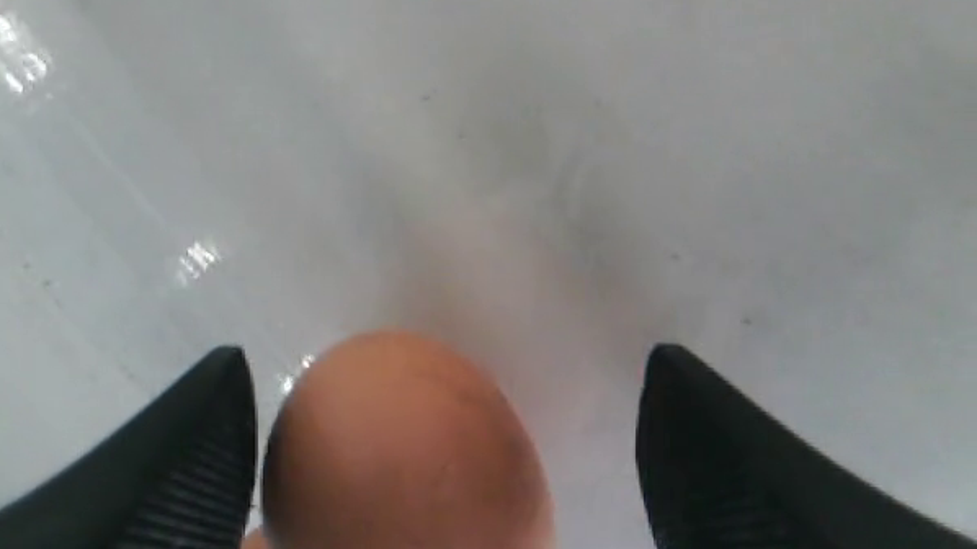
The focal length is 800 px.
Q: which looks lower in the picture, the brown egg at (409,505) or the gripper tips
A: The brown egg at (409,505).
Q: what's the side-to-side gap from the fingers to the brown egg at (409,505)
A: 0.2 inches left.
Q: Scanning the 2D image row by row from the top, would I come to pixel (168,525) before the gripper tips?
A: No.
